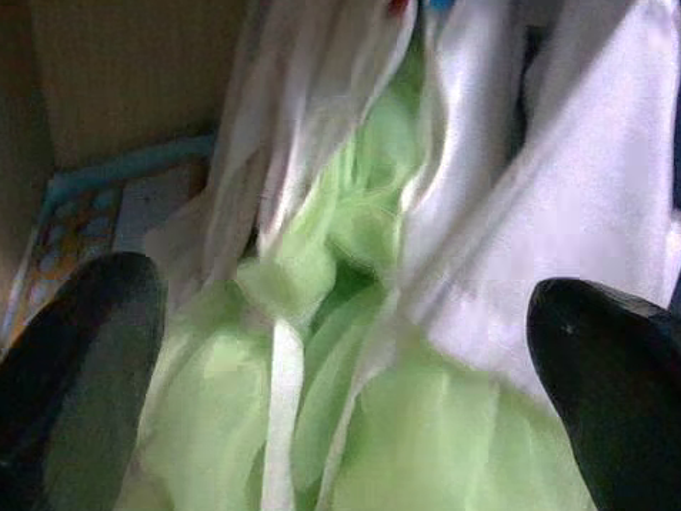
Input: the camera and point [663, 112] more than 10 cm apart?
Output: Yes
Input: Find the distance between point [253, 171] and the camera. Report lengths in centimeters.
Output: About 32.6 cm
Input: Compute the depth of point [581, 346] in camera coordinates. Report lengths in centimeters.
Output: About 8.9 cm
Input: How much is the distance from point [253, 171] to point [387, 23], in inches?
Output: About 4.9 in
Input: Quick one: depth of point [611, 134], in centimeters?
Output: About 22.6 cm
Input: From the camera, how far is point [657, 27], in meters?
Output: About 0.217 m
